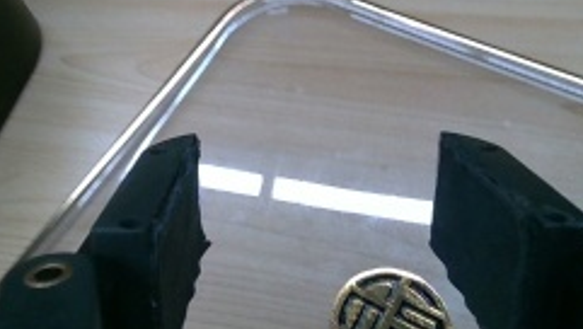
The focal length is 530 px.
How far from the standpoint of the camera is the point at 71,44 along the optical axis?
9.70 inches

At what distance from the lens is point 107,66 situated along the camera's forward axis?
23.8 cm

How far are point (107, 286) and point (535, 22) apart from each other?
21.8cm

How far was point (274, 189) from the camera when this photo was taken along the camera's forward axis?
0.202m

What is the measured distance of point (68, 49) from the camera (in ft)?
0.804

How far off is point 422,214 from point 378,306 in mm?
50

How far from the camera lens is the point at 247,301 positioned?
18.2 centimetres

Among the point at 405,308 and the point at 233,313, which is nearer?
the point at 405,308

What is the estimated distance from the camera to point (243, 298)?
0.183 m

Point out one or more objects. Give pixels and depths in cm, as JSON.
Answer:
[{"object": "round brass knob", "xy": [390, 325], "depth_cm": 15.1}]

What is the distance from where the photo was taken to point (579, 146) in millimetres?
199

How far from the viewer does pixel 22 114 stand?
0.229m

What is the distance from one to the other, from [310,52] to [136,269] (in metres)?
0.176

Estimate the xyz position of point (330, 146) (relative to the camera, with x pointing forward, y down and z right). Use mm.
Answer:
(208, -7, 15)

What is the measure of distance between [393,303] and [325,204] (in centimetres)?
5.2

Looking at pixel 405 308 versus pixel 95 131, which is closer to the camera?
pixel 405 308

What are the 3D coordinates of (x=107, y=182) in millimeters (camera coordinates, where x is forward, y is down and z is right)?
(209, 7, -74)

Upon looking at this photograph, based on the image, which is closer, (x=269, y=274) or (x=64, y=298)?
(x=64, y=298)
